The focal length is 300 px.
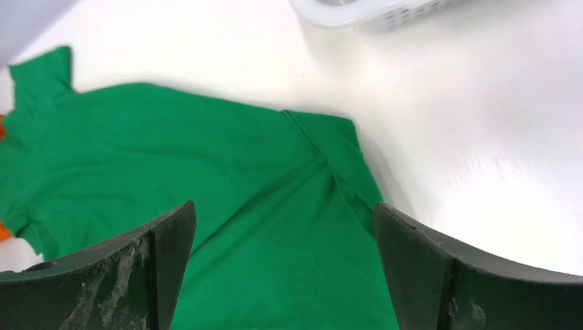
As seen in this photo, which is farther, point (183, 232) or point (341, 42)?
point (341, 42)

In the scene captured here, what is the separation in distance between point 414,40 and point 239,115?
18.5cm

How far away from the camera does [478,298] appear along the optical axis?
0.221 feet

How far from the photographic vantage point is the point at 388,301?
25.0 cm

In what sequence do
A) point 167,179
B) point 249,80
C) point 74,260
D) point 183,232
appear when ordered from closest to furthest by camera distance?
1. point 74,260
2. point 183,232
3. point 249,80
4. point 167,179

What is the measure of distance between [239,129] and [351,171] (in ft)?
0.431

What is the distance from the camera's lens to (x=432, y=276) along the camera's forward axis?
0.089 metres

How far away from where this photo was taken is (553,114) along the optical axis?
0.692ft

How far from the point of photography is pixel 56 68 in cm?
48.2

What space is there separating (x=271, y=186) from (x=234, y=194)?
0.045 m

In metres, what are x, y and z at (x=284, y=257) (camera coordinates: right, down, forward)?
(-0.007, 0.089, 0.292)

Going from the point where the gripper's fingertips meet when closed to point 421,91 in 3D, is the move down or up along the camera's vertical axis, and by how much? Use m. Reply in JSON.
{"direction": "up", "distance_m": 0.084}

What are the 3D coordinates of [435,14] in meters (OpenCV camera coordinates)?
(0.121, -0.129, 0.248)

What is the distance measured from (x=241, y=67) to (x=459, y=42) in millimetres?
212

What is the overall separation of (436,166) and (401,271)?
15.4cm

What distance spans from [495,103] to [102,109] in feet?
1.556

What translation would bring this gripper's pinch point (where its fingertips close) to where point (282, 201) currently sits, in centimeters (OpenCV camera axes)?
(-0.5, 1.4, 14.7)

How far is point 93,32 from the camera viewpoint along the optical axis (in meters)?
0.450

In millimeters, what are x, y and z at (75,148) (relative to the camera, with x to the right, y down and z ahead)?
(-329, -28, 446)

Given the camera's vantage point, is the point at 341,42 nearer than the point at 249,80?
Yes

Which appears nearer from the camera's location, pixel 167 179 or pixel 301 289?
pixel 301 289

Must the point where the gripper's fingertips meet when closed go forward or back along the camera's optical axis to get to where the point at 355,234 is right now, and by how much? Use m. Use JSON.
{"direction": "forward", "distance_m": 0.115}

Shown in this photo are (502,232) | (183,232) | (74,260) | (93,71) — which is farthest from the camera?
(93,71)

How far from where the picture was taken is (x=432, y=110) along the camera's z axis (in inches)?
9.65

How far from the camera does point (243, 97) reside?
1.065ft

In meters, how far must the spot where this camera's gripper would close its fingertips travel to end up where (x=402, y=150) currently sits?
0.147

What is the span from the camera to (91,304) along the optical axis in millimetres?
69
